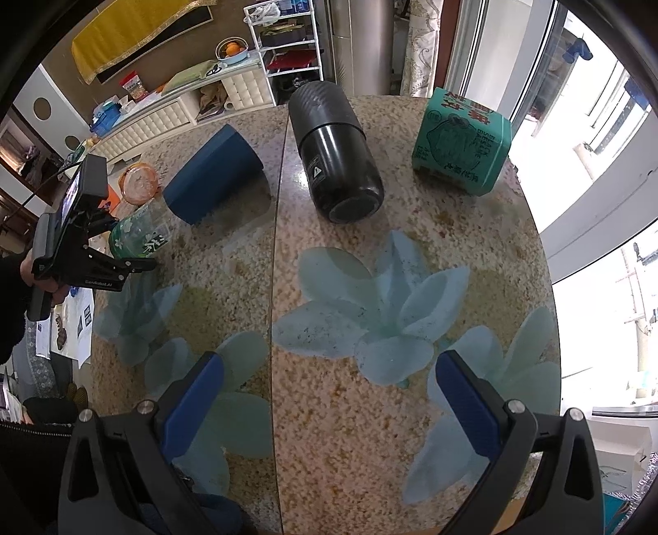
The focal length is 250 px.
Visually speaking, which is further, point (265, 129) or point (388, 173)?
point (265, 129)

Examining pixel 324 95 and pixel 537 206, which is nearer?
pixel 324 95

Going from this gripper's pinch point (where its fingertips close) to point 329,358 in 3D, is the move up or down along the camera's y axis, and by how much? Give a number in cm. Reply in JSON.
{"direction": "down", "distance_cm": 3.5}

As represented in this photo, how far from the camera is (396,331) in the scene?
0.225 metres

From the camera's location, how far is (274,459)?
19.7 centimetres

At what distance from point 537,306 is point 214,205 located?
399mm

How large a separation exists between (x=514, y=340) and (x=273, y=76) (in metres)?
1.675

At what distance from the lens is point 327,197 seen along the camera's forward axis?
0.697 feet

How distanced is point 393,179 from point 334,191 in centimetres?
10.5

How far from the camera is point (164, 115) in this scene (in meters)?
1.203

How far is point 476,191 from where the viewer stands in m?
0.226

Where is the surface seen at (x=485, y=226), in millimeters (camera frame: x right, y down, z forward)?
(176, -61, 247)

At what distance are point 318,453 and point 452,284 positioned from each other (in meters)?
0.210

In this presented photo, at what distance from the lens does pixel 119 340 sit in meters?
0.248

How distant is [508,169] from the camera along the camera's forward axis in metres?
0.269

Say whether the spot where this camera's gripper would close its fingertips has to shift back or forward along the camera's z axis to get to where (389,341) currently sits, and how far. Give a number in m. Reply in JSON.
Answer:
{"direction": "forward", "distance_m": 0.094}

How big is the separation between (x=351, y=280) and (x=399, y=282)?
47 millimetres

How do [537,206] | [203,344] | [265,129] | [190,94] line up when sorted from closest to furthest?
[203,344] < [265,129] < [537,206] < [190,94]

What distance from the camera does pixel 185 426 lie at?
0.069 meters

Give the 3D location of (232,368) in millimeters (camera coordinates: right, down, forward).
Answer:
(-99, 89, 228)

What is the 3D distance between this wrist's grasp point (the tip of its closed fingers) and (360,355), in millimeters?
101

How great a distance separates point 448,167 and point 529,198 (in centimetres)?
135.3

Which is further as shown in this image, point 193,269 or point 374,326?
point 193,269

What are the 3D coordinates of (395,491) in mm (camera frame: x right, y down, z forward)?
(63, 206, 176)

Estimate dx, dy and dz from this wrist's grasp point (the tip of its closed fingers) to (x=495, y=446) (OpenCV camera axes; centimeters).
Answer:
(5.1, 1.7, -7.5)

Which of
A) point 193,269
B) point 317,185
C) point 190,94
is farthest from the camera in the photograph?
point 190,94

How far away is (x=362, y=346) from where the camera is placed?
0.224 metres
